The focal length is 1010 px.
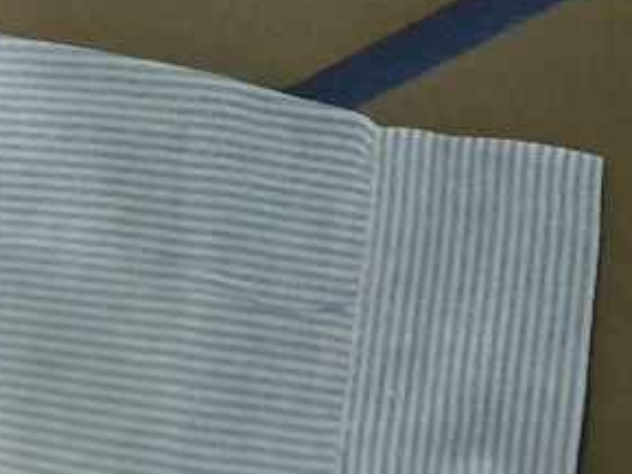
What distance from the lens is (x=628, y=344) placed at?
187mm

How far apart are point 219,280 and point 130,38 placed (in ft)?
0.18

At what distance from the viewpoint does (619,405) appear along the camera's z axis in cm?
18.7

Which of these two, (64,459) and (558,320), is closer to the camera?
(558,320)

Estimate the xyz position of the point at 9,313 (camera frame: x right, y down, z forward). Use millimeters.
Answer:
(-62, 15, 211)

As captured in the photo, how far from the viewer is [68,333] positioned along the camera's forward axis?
0.21 meters

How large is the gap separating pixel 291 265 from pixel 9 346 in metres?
0.06

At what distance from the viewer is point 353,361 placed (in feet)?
0.63

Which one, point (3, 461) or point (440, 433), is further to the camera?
point (3, 461)

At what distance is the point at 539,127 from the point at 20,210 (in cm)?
10.6

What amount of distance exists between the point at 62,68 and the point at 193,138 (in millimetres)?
33

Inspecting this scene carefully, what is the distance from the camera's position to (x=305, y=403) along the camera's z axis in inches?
7.68

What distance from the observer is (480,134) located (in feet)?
0.64

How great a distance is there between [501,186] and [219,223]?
0.06 m

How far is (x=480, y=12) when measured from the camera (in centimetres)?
19.5

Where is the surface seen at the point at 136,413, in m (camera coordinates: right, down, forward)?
(-0.035, 0.035, 0.204)

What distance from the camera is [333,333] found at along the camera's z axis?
194mm

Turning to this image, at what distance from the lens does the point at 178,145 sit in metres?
0.20

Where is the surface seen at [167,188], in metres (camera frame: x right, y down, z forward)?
(-0.029, -0.010, 0.203)

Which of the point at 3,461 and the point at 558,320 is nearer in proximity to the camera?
the point at 558,320
